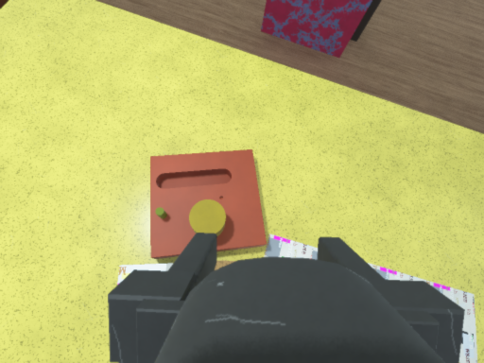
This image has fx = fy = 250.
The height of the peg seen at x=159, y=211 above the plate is 0.022 metres.
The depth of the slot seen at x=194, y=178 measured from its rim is 0.019 metres.
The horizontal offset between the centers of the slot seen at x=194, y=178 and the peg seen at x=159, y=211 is 0.063 metres.
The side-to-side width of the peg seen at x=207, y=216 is 0.042 metres.
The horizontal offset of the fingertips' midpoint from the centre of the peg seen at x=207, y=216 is 0.064 metres.
